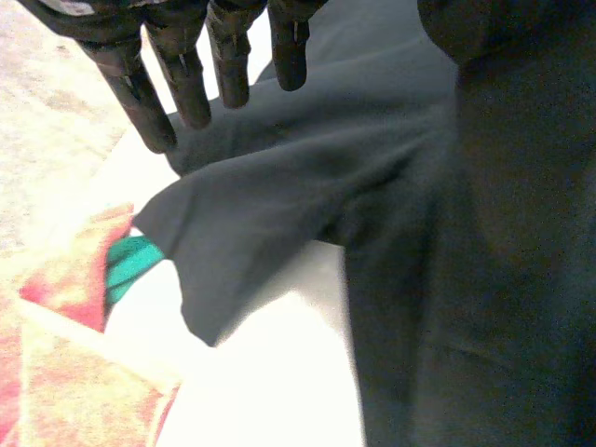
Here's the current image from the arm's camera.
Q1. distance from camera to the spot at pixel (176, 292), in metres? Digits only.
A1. 0.31

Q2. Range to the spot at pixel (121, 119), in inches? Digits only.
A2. 26

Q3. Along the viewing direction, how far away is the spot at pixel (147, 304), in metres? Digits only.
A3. 0.32

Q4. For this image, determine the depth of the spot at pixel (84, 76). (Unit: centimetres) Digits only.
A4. 61

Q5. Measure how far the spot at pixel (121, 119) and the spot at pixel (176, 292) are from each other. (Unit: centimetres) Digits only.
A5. 49

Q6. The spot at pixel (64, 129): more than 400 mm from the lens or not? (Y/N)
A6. Y

